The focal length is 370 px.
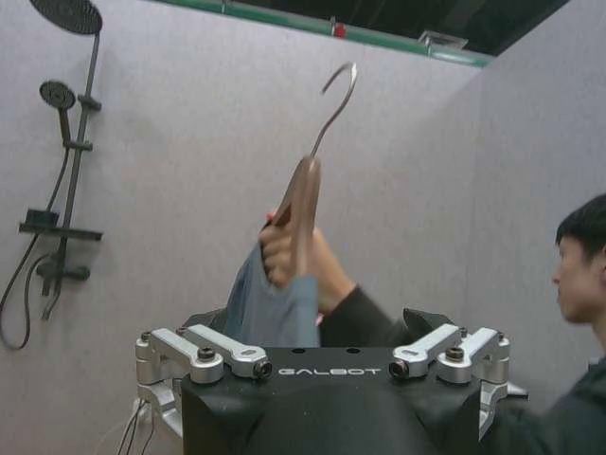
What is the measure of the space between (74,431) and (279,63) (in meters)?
1.821

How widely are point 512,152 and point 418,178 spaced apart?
1.339 feet

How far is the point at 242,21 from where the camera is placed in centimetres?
165.2

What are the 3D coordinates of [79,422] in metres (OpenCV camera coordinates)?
(-0.908, 0.794, 1.516)

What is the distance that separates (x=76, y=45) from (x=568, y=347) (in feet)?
7.306

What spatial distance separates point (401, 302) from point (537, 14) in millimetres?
3994

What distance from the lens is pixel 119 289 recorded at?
5.140 ft

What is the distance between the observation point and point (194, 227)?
162.6 cm

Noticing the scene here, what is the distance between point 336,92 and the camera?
1729 millimetres

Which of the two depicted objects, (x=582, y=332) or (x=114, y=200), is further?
(x=114, y=200)

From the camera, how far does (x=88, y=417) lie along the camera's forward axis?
1.523 metres

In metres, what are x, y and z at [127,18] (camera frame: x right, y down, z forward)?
(-0.760, -0.939, 1.626)

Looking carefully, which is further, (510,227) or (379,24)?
(379,24)

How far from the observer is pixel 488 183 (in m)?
1.721

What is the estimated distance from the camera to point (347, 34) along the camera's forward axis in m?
3.088

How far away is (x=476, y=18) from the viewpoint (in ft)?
13.587
